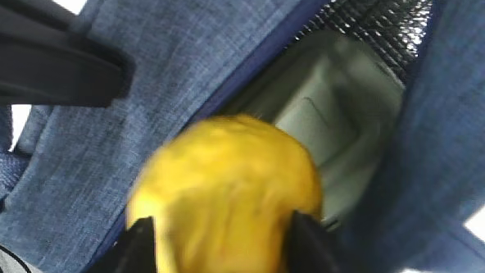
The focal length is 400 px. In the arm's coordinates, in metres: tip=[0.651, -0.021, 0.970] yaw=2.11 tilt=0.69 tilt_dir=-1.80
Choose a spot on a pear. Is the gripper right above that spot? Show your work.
Pear: at (227, 216)
Where the gripper would land: (220, 244)
Error right in the picture: about 0.008 m
Error up in the picture: about 0.010 m
Picture right, in the arm's axes = (cos(yaw), sin(yaw)) = (cos(2.11), sin(2.11)) = (-0.513, 0.858)
Picture up, in the arm's axes = (-sin(yaw), cos(yaw)) = (-0.858, -0.513)
Move = error right * picture right + error up * picture up = 0.008 * (-0.513, 0.858) + 0.010 * (-0.858, -0.513) = (-0.013, 0.002) m
Goal = tip + move = (0.651, -0.021) + (-0.013, 0.002) = (0.638, -0.019) m
Distance to move = sqrt((-0.013)^2 + 0.002^2) = 0.013 m
Lined up (within 0.02 m)? 0.013 < 0.02, so yes
